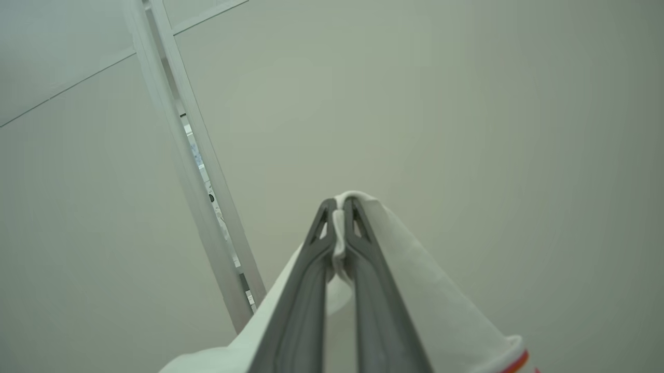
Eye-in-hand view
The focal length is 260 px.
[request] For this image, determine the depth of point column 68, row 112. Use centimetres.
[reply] 50.1
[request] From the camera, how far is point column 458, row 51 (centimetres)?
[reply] 46.8
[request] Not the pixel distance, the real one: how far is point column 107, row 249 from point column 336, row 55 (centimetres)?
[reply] 59.9
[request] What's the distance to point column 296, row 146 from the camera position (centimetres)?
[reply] 48.5
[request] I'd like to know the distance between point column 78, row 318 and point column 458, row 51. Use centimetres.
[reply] 92.7
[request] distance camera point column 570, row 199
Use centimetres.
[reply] 44.6
